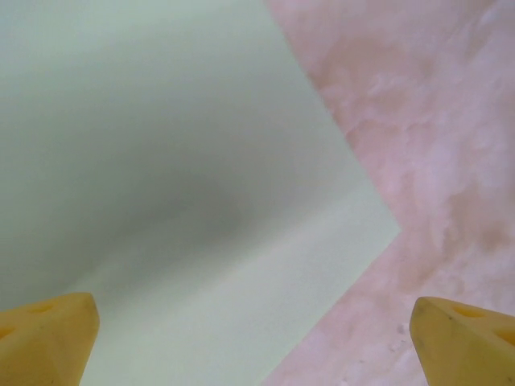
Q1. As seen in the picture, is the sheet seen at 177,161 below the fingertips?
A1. no

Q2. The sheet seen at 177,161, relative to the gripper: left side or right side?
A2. left

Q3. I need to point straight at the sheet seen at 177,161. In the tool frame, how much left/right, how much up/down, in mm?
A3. left by 29 millimetres, up by 32 millimetres

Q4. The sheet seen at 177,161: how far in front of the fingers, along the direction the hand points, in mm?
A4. 42 millimetres

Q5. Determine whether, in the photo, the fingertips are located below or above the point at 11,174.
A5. below

